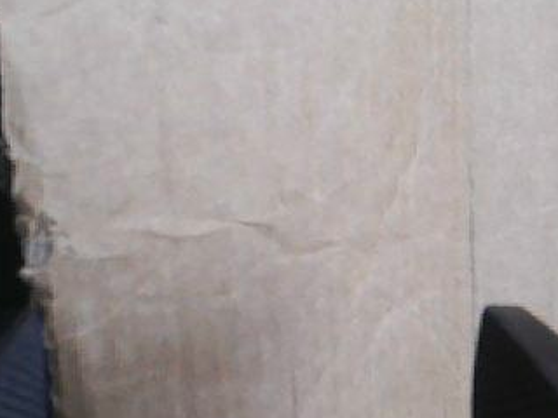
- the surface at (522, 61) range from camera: 0.17 m
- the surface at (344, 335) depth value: 0.16 m
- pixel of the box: (234, 32)
